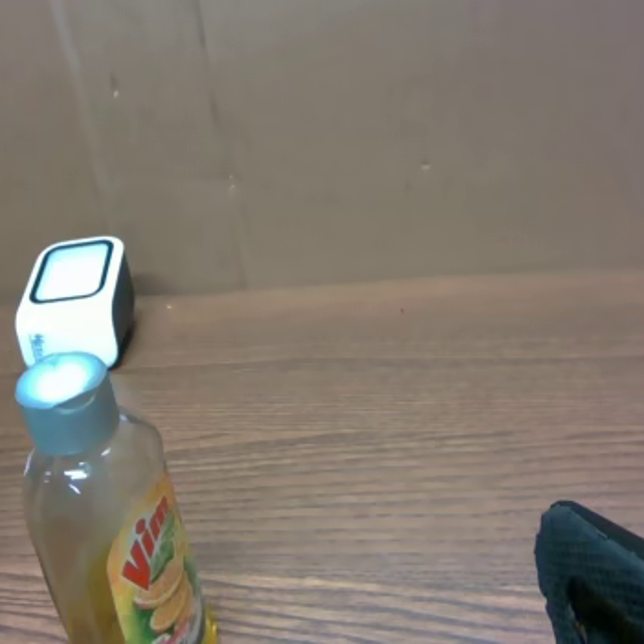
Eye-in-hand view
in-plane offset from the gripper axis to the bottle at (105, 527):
left: 5 centimetres, down: 8 centimetres
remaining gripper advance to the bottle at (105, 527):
8 centimetres
